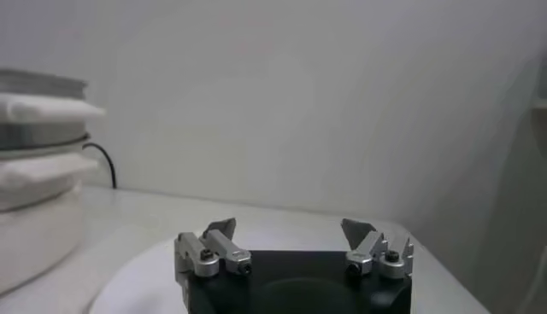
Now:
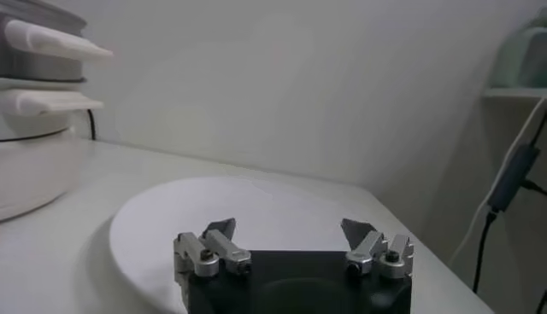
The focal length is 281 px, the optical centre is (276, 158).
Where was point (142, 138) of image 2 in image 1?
[159, 183]
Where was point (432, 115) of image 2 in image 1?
[468, 137]
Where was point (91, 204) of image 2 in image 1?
[91, 267]
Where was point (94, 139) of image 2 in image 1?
[115, 187]
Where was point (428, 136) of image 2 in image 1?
[467, 161]
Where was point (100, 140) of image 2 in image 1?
[120, 188]
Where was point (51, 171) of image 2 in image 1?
[48, 236]
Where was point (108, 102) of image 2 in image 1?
[126, 151]
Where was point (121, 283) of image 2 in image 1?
out of view
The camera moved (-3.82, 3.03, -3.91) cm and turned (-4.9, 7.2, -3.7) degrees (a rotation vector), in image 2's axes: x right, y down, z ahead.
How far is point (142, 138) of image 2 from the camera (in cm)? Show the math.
Same point in image 1: (159, 183)
Lens distortion: small
With the camera's turn undone = (159, 183) rotated by (4.9, -7.2, 3.7) degrees = (115, 150)
Parallax in x = 115 - 142 = -27 px
Pixels from centre = 115 - 276 = -161 px
Depth = (focal length * move right - pixels from centre * move ahead) / parallax = (281 * (-3.82) - (-161) * (-3.91)) / (-27) = (-1073.42 - 629.51) / (-27) = -1702.93 / (-27) = 63.1 cm
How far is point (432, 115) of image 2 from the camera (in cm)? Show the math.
Same point in image 1: (468, 137)
Lens distortion: small
With the camera's turn undone = (468, 137) rotated by (4.9, -7.2, 3.7) degrees = (423, 126)
Parallax in y = 126 - 115 = 11 px
Pixels from centre = 126 - 158 = -32 px
Depth = (focal length * move down - pixels from centre * move ahead) / parallax = (281 * 3.03 - (-32) * (-3.91)) / 11 = (851.43 - 125.12) / 11 = 726.31 / 11 = 66.0 cm
